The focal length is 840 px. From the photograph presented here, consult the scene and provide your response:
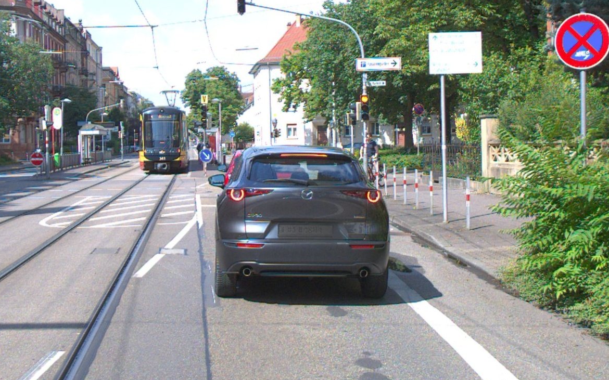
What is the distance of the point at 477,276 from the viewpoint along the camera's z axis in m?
10.8

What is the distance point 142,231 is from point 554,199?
816 centimetres

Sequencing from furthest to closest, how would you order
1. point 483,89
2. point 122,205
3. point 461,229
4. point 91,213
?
point 483,89, point 122,205, point 91,213, point 461,229

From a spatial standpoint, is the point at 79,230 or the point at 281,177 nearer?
the point at 281,177

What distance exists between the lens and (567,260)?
8327 millimetres

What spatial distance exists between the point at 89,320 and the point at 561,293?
4.42 metres

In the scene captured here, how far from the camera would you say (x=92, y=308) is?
7.90 meters

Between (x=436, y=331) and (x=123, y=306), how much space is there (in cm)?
290

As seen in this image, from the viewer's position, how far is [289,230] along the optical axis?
814 centimetres

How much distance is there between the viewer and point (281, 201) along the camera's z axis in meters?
8.08

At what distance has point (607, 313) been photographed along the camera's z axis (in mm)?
7576

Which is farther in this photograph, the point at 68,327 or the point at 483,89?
the point at 483,89

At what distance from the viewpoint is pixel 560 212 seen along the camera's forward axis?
8.43 meters

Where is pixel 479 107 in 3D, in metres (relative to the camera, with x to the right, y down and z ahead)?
(5.20, -2.35, 25.21)

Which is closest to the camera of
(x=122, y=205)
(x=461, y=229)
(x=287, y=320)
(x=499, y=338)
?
(x=499, y=338)

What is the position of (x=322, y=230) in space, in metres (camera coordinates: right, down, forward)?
(0.18, 0.38, 8.26)

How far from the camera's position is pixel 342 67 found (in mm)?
48707

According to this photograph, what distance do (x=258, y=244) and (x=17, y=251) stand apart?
18.5ft

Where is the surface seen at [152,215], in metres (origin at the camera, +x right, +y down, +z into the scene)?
(-3.34, 0.54, 18.41)

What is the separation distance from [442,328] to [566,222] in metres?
2.25

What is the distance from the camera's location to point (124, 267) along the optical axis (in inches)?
411

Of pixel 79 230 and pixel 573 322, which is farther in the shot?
pixel 79 230

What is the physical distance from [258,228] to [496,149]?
15.8m
